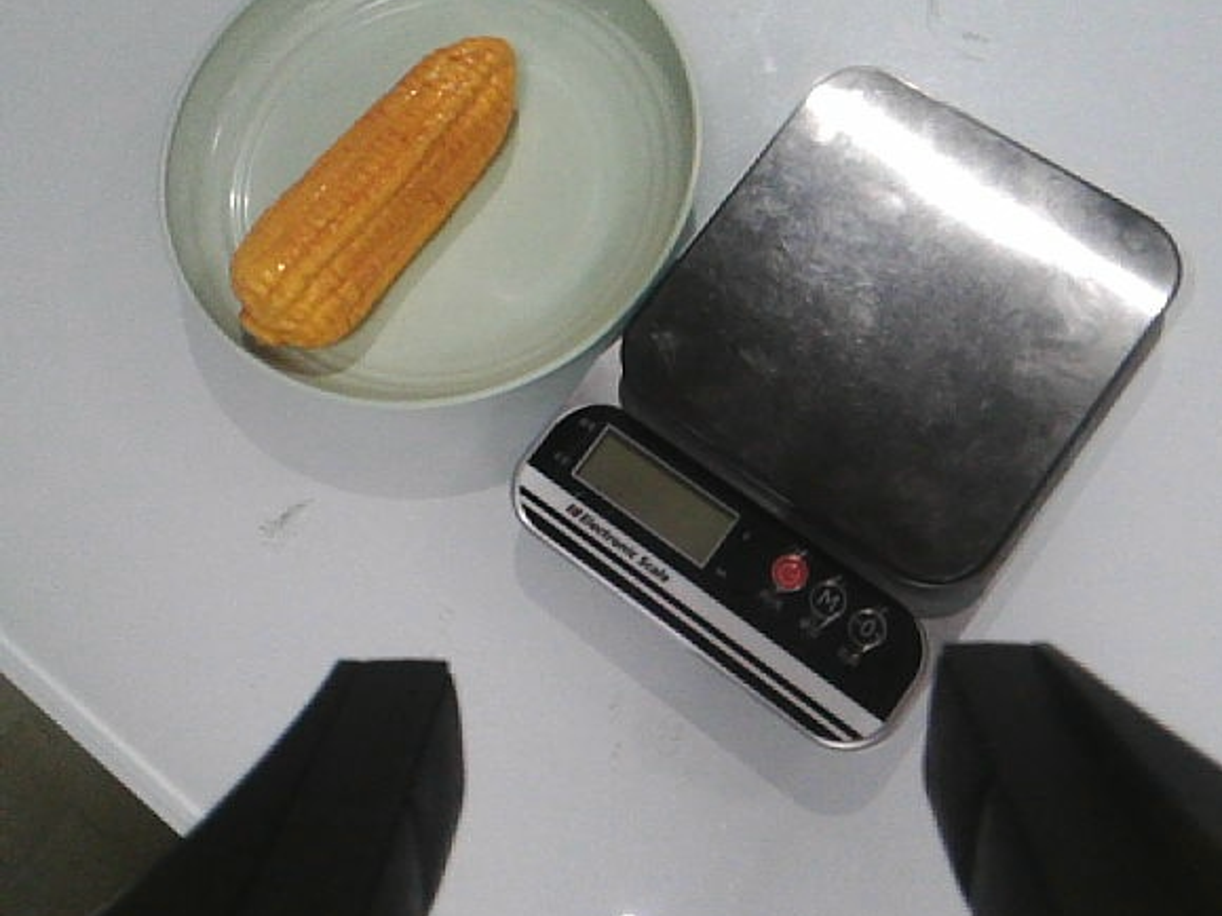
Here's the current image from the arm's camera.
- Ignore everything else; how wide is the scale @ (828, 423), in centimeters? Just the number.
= 13.6
